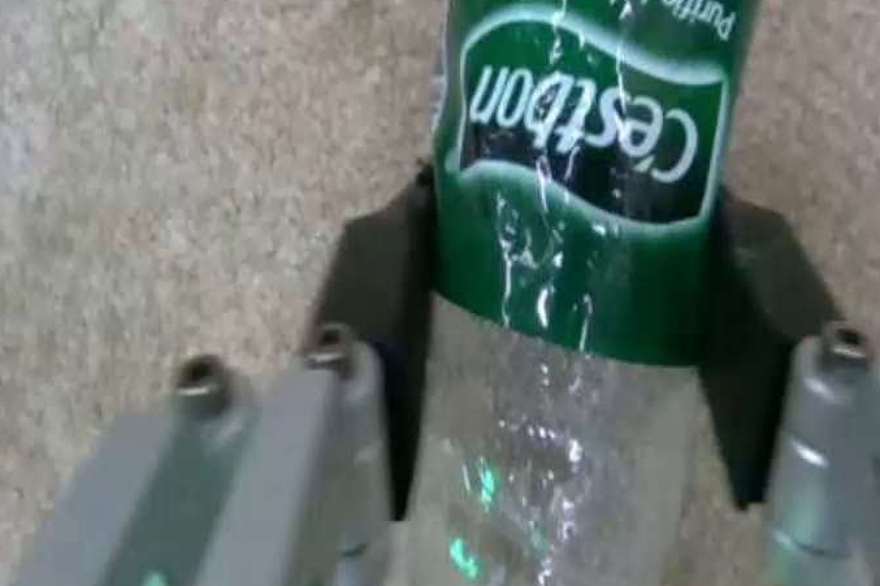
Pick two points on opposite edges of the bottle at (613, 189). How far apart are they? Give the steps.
Physical size ≈ 4.6 cm
Edge pixels: (435, 175), (713, 198)
Size in pixels = sqrt((713 - 435)^2 + (198 - 175)^2) = 279 px
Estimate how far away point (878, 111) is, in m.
0.131
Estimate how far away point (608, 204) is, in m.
0.096
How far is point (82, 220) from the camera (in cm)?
16.3
